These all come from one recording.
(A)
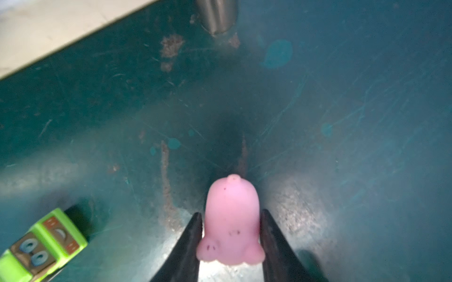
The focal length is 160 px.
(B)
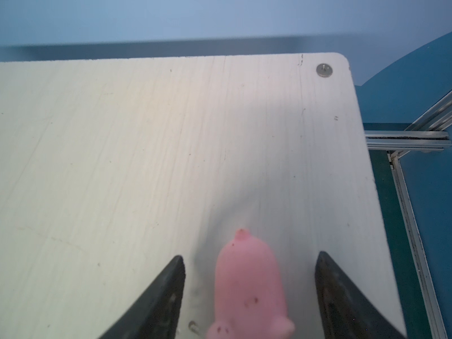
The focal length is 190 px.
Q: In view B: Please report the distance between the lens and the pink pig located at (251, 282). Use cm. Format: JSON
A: {"value_cm": 7.9}
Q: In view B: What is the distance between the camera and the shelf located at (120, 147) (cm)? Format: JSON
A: {"value_cm": 14.5}
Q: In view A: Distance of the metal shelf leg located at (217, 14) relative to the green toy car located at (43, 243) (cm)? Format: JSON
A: {"value_cm": 15.8}
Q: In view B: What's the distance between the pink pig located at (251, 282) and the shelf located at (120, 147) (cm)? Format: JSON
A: {"value_cm": 12.3}
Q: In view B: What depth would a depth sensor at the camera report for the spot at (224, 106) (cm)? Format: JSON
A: {"value_cm": 14.2}
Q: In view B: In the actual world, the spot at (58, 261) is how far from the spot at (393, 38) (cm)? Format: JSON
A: {"value_cm": 40.6}
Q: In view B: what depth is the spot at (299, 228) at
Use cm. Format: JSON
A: {"value_cm": 10.4}
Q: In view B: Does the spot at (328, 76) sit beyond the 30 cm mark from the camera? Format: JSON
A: {"value": false}
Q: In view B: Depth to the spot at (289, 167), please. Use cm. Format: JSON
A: {"value_cm": 11.7}
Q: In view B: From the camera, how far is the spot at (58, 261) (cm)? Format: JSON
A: {"value_cm": 12.4}
